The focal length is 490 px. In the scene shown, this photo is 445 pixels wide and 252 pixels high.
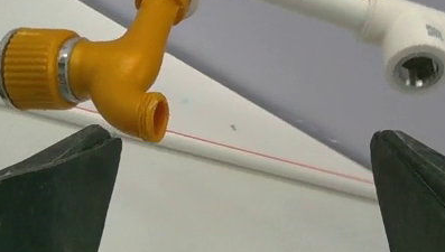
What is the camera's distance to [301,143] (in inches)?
29.08

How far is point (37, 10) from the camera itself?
79.4 centimetres

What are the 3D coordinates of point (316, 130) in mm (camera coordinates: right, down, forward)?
(147, 6, 745)

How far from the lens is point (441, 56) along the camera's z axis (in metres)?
0.25

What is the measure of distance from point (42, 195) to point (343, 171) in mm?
656

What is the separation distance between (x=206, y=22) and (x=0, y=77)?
0.55 m

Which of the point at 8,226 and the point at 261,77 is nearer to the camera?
the point at 8,226

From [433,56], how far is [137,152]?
1.519ft

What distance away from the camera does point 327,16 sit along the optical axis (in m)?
0.28

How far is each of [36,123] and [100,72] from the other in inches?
18.86

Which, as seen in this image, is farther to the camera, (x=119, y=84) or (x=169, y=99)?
(x=169, y=99)

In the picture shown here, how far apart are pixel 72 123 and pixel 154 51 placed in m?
0.47

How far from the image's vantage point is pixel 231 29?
2.358 ft

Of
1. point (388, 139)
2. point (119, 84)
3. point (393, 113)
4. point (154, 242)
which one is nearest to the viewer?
point (388, 139)

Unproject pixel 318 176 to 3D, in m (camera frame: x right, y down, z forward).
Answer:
(0.137, 0.070, 0.686)

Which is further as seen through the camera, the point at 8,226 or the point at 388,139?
the point at 388,139

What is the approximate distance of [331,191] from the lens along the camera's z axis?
2.265 feet

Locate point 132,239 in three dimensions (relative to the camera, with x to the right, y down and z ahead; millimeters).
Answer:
(-101, 127, 574)

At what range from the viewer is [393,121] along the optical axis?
0.67 m

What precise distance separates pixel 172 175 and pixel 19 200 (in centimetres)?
55.6

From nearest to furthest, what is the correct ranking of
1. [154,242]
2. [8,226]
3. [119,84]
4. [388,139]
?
[8,226] → [388,139] → [119,84] → [154,242]

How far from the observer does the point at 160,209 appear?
0.61 m

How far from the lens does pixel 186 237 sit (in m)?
0.59
